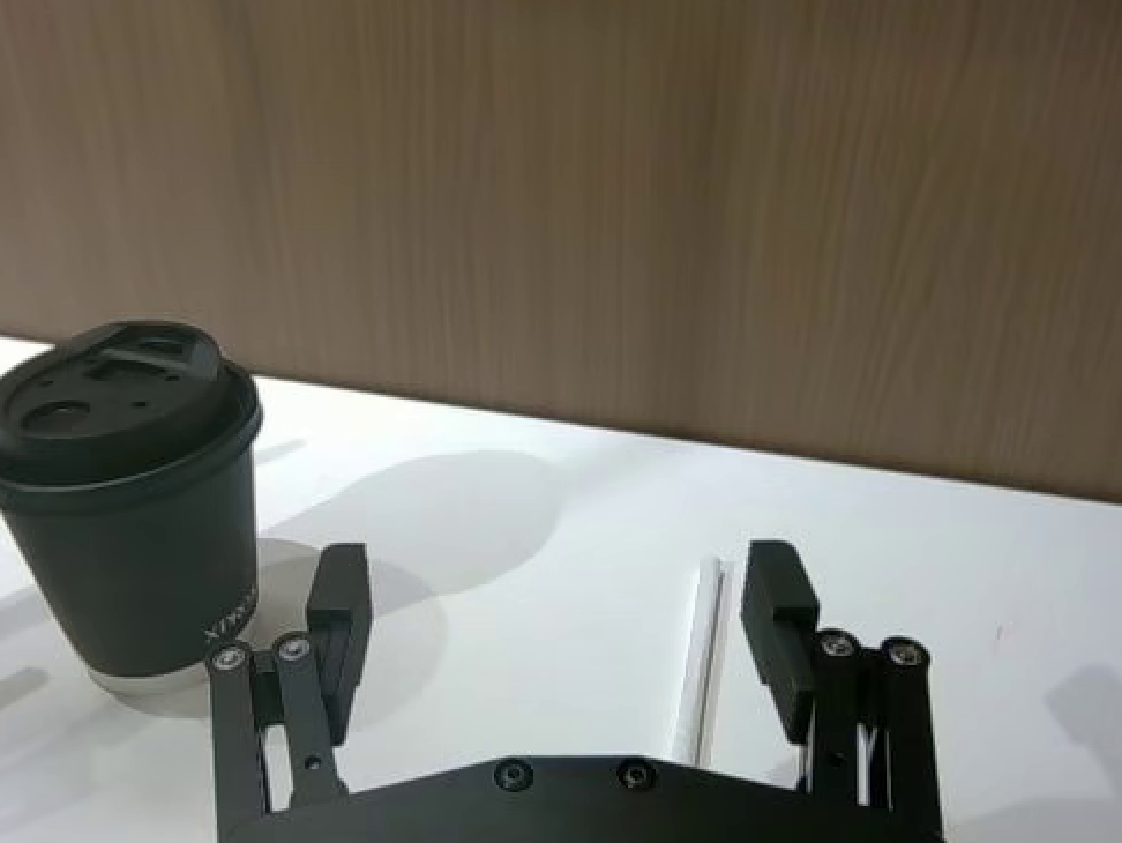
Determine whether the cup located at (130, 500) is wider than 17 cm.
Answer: nope
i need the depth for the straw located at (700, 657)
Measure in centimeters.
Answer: 32.3
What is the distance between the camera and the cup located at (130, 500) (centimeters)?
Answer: 25.7
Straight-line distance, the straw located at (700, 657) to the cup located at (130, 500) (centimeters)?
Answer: 19.9
